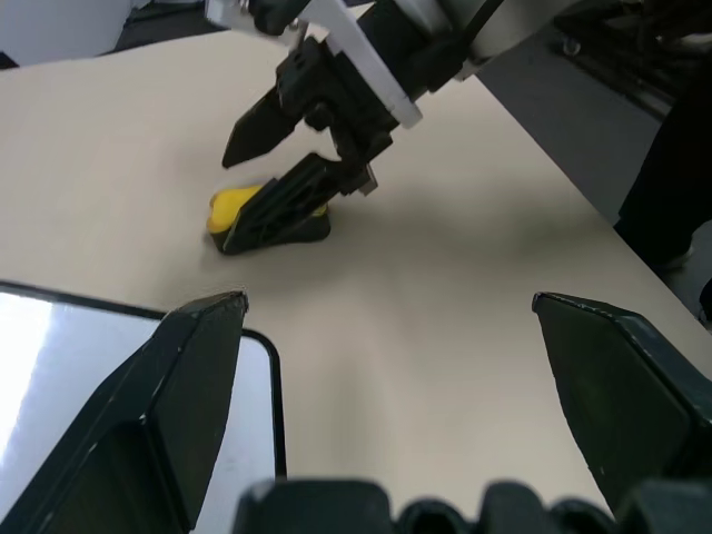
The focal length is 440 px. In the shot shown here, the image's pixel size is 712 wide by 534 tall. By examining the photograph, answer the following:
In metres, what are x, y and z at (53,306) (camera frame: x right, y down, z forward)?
(-0.115, 0.014, 0.166)

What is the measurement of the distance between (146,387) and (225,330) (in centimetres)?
2.7

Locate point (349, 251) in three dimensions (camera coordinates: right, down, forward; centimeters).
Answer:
(-0.4, -1.1, 25.3)

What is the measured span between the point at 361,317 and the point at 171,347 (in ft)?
0.52

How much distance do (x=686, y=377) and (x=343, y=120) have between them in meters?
0.20

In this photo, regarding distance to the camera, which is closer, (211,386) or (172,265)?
(211,386)

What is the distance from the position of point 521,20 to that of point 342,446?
20.3cm

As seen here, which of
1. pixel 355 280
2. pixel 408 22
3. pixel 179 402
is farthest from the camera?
pixel 355 280

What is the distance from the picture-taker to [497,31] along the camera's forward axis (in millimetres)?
203

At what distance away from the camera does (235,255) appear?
260mm

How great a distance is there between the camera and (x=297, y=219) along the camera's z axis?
0.801ft

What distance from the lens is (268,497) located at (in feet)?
0.16

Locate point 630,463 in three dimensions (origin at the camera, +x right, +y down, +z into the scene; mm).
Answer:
(43, 31, 69)

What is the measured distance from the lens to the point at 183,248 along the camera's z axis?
0.882 ft

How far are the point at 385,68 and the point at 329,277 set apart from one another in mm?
109

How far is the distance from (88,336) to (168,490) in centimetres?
12.6

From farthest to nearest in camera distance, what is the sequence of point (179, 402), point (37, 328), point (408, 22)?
point (408, 22) → point (37, 328) → point (179, 402)

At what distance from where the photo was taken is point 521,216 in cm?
26.8

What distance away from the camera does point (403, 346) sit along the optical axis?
0.21 meters

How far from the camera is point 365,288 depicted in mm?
235

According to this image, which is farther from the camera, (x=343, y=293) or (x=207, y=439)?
(x=343, y=293)

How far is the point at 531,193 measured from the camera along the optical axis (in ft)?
0.93

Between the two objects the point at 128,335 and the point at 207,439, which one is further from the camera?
the point at 128,335
